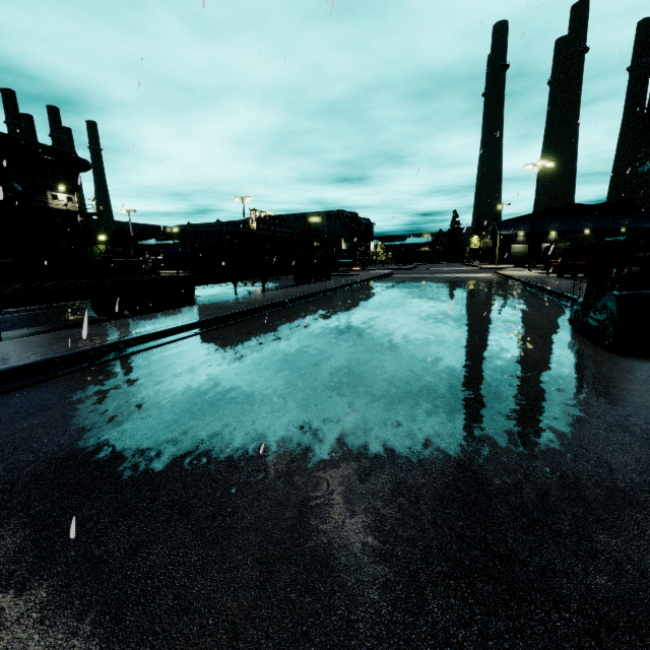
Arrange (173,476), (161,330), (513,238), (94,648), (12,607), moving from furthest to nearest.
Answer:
1. (513,238)
2. (161,330)
3. (173,476)
4. (12,607)
5. (94,648)

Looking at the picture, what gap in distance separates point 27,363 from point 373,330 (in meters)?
7.31

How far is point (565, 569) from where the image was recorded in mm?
2021

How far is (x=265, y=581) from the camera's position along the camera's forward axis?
1994 mm

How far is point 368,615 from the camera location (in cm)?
179

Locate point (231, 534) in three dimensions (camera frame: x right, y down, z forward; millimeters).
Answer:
(-677, 1512, 2344)

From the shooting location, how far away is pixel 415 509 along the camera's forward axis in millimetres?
2535

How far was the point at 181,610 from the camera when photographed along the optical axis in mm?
1838

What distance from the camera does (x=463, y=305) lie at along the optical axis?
1321 cm

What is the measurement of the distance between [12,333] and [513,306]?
17.8 meters

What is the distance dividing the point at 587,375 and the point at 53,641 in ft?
22.1

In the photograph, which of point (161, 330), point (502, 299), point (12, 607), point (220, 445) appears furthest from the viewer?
point (502, 299)

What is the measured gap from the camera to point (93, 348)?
264 inches

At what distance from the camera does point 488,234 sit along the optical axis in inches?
2918

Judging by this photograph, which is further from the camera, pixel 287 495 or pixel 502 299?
pixel 502 299

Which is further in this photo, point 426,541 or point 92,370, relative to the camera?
point 92,370

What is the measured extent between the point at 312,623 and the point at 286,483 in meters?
1.16

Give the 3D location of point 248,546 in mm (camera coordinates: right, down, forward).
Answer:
(-529, 1530, 2240)

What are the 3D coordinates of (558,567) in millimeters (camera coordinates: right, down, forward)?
(1461, 1518, 2037)

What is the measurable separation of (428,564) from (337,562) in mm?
578

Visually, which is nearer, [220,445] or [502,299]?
[220,445]

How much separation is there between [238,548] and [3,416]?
4.22 meters

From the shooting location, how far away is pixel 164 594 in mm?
1931
